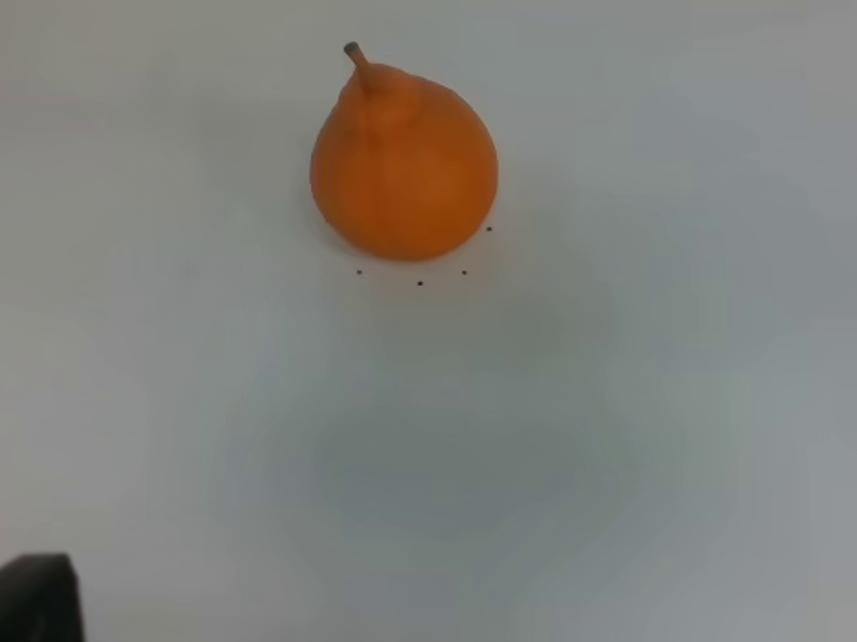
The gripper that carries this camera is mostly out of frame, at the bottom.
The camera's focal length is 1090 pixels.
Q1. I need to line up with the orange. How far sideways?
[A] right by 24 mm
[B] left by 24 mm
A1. B

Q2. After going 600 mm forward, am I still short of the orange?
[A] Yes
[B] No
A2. B

